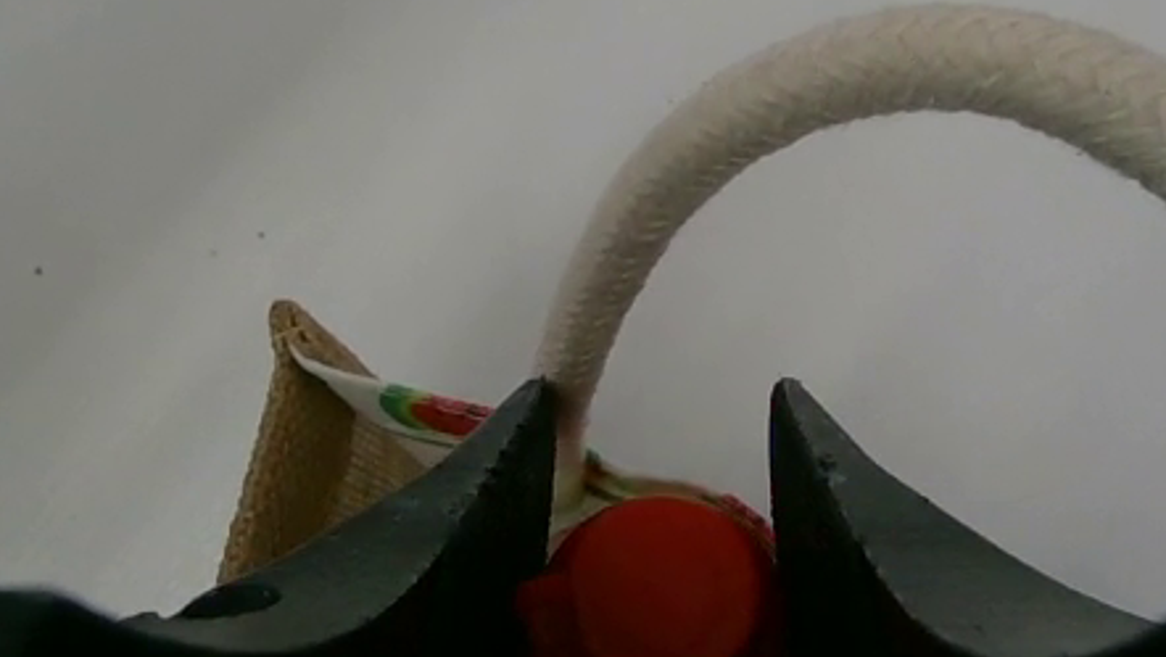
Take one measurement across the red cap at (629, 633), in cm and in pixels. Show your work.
Actual size ≈ 2.5 cm
Endpoints: (535, 652), (773, 604)
Size in the image = √((773 - 535)² + (652 - 604)²) = 243 px
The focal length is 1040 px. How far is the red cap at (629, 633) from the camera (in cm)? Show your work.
Distance from the camera = focal length · actual size / size in the image = 1040 · 2.5 / 243 = 10.7 cm
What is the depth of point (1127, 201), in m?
0.349
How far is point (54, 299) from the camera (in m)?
0.361
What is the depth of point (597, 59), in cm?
39.2
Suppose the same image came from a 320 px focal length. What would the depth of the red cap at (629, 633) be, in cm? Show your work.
Distance from the camera = focal length · actual size / size in the image = 320 · 2.5 / 243 = 3.3 cm
